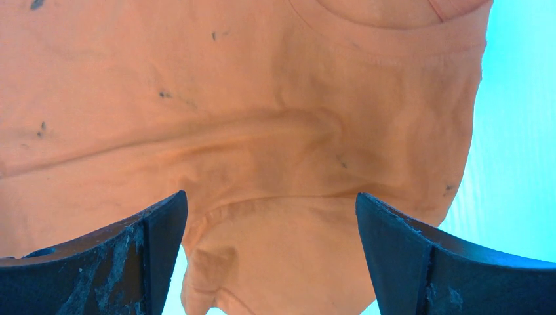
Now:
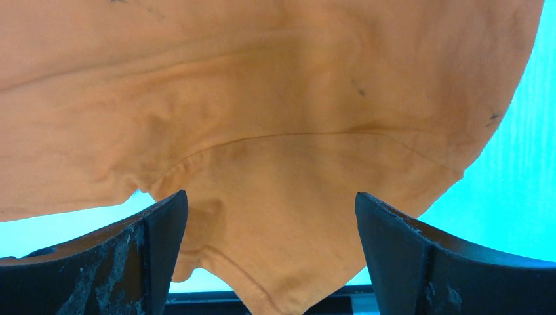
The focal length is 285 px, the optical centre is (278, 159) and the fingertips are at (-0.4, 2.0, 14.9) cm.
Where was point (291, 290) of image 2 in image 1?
out of view
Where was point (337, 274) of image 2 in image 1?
out of view
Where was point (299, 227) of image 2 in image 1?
[299, 275]
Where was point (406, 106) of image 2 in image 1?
[379, 177]
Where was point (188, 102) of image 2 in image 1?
[211, 169]
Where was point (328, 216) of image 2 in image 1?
[324, 267]
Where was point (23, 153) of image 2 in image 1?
[89, 204]
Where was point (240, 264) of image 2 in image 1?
[250, 306]
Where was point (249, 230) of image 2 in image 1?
[258, 275]
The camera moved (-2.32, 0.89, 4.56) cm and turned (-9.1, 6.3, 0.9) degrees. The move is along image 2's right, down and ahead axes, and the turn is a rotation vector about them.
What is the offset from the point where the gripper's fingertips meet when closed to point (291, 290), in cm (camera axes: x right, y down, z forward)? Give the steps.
In image 1: out of view, so can't triangulate
Estimated depth ≈ 21.0 cm
Right of the camera ≈ 1.0 cm
Down from the camera ≈ 9.8 cm
Offset = (right, down, depth) - fingertips = (1.0, 9.8, 21.0) - (-0.4, 2.0, 14.9) = (1.4, 7.8, 6.1) cm
Between the fingers? no
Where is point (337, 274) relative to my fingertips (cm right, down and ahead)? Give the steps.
In image 1: out of view, so can't triangulate
Estimated depth ≈ 20.1 cm
Right of the camera = (x - centre x) · depth / focal length = (337 - 278) · 20.1 / 285 = 4.2 cm
Down from the camera = (y - centre y) · depth / focal length = (274 - 159) · 20.1 / 285 = 8.1 cm
Offset = (right, down, depth) - fingertips = (4.2, 8.1, 20.1) - (-0.4, 2.0, 14.9) = (4.6, 6.1, 5.2) cm
Between the fingers? no
